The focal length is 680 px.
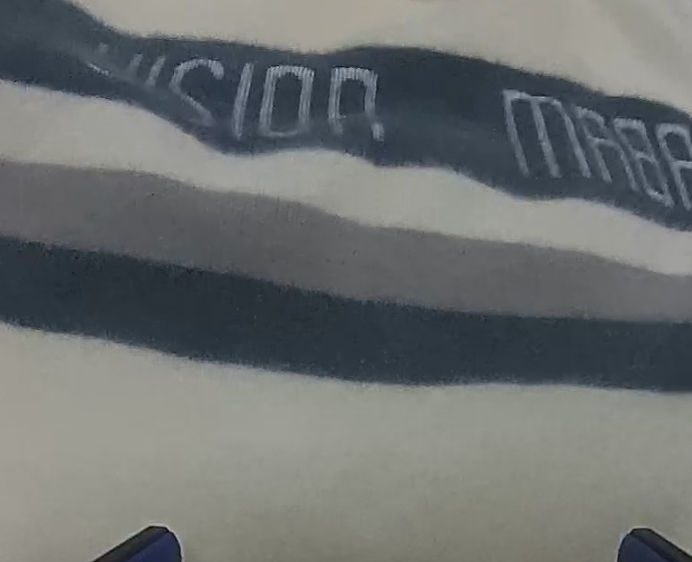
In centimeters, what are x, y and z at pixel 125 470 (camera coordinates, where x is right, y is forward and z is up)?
(-6.6, 18.7, -5.4)

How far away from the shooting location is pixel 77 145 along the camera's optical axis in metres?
0.24

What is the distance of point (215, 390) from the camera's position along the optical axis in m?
0.21

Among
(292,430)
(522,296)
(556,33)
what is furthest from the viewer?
(556,33)

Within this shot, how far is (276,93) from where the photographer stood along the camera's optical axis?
0.921 ft

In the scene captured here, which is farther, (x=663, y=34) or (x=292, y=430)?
(x=663, y=34)

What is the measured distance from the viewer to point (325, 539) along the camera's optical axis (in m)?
0.19

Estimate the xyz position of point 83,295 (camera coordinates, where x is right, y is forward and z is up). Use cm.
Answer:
(-8.6, 21.3, -0.2)

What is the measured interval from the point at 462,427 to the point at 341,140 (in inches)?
4.89

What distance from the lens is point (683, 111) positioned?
1.129 feet

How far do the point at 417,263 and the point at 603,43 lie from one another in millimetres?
222

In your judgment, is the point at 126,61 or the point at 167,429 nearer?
the point at 167,429

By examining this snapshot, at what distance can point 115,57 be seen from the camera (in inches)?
10.68

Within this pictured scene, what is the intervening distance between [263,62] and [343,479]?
0.613ft

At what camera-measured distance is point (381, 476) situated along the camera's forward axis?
7.95 inches

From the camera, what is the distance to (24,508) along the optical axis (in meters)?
0.17

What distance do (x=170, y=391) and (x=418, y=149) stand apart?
14.1 centimetres
